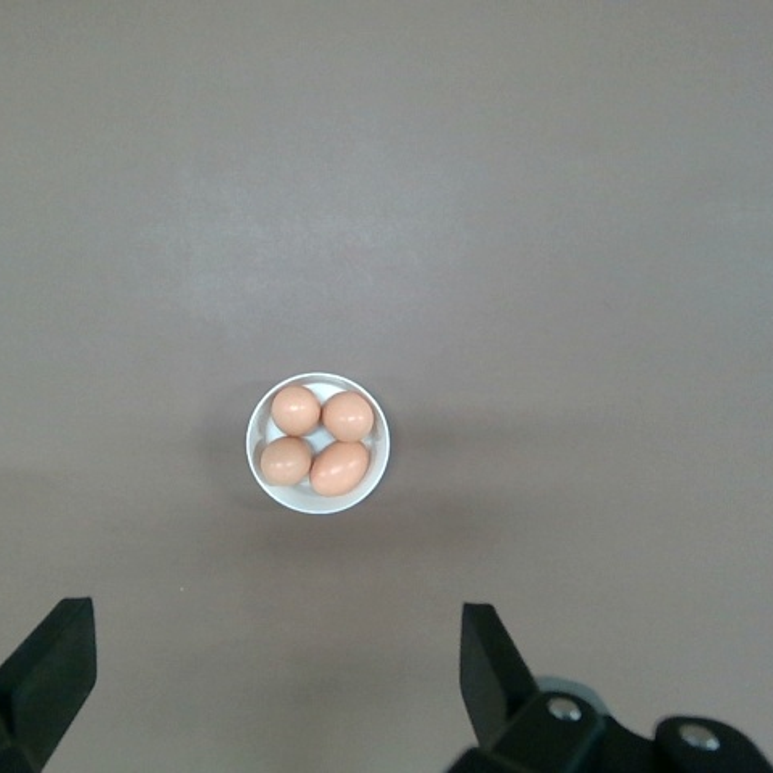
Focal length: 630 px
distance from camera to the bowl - 52.7 centimeters
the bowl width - 12.0 centimeters
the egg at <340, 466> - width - 4.5 centimeters
